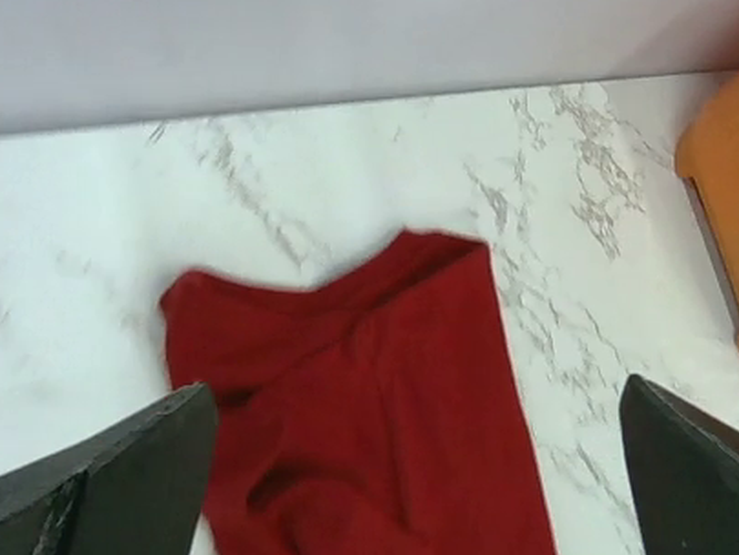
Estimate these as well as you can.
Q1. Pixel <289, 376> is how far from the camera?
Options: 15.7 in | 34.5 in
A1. 15.7 in

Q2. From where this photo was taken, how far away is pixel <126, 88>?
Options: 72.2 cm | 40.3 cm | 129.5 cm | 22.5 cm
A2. 40.3 cm

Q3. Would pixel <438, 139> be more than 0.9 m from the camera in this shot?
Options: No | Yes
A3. No

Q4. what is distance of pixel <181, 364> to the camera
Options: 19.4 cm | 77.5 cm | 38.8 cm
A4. 38.8 cm

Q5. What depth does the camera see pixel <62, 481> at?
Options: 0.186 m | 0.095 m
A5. 0.095 m

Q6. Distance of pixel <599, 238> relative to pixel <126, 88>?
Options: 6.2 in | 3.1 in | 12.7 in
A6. 12.7 in

